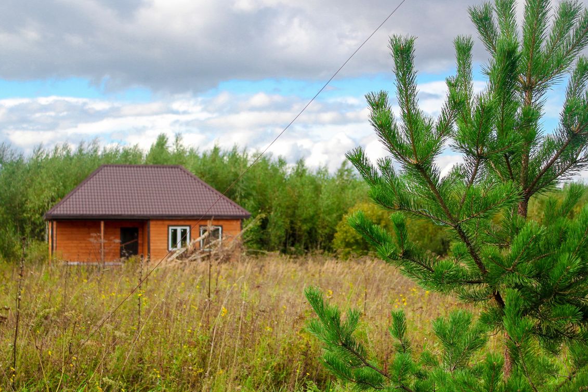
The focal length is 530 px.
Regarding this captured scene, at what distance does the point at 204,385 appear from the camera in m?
4.39

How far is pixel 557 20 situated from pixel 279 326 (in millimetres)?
3668

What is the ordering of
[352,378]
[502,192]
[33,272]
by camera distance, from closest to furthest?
1. [502,192]
2. [352,378]
3. [33,272]

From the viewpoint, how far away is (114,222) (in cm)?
2427

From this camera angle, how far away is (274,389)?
15.5ft

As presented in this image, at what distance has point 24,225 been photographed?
25370 millimetres

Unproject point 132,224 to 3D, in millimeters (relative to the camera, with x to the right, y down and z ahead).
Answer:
(-7336, 1318, 24446)

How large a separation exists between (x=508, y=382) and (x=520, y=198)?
0.73m

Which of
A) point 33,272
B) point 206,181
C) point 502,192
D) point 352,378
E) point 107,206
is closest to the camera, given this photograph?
point 502,192

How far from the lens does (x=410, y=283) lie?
9.56 meters

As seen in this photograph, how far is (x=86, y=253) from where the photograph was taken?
2333cm

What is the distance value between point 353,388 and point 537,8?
2198 mm

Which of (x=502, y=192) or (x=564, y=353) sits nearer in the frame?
(x=502, y=192)

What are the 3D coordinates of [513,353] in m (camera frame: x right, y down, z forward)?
(0.88, 0.63, 2.12)

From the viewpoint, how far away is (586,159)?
2.62 metres

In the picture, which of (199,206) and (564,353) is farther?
(199,206)

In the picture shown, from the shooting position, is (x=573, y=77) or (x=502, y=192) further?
(x=573, y=77)

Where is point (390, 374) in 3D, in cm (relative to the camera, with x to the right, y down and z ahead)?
(47, 86, 257)

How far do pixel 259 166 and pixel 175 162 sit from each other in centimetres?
590

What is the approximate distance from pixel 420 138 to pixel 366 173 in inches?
12.1

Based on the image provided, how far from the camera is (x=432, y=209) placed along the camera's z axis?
7.48 feet

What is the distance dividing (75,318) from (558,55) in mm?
4824

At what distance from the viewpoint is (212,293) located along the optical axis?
7250mm
